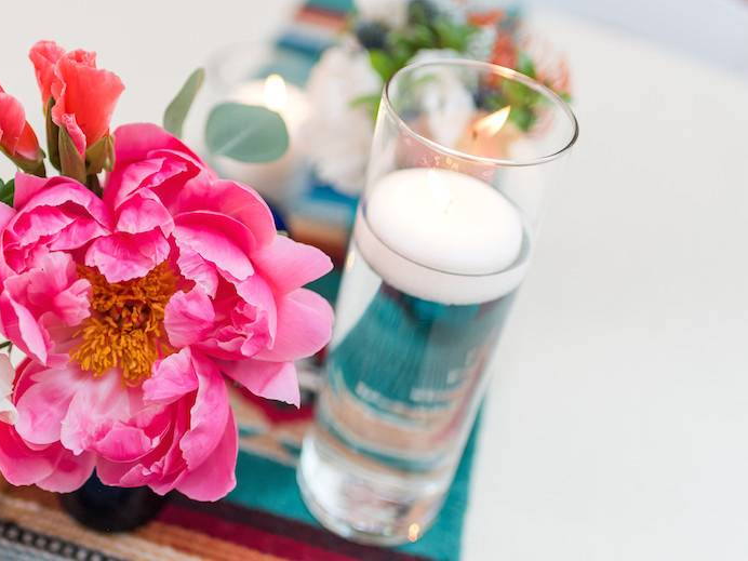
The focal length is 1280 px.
Operator: Need depth of the dark ceramic vase at (111, 506) from the camera.
[1] 589 mm
[2] 146 mm
[3] 293 mm
Robot: 1
Operator: Estimate how far from the lens the pink peony flower at (144, 316) is.
[1] 1019 mm
[2] 263 mm
[3] 517 mm
Robot: 3
Operator: What's the depth to the spot at pixel (197, 286)?
[1] 497 mm
[2] 330 mm
Robot: 1
Operator: Determine whether the spot at pixel (232, 195) is positioned at a distance of less than 200 mm from the camera.
[1] No
[2] Yes
Robot: 1
Operator: How far from the camera would you say the floating white candle at (441, 236) is?
[1] 110 mm
[2] 190 mm
[3] 564 mm
[4] 327 mm
Robot: 3
Operator: camera to the spot at pixel (99, 393) distance pls
[1] 952 mm
[2] 516 mm
Robot: 2
Operator: what is distance of the spot at pixel (551, 351) to the camera
[1] 746 mm
[2] 6948 mm
[3] 3303 mm
[4] 1570 mm
Robot: 1
Operator: what's the real distance the spot at pixel (232, 195) to the dark ceramic vase at (111, 506)
[1] 54 mm
[2] 173 mm
[3] 312 mm
[4] 97 mm
Robot: 2
